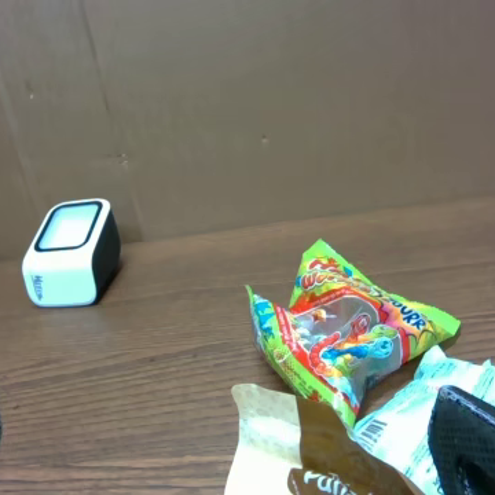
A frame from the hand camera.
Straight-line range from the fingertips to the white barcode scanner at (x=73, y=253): 0.440 meters.
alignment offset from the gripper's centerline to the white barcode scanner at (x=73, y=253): Left: 0.159 meters, down: 0.147 meters.
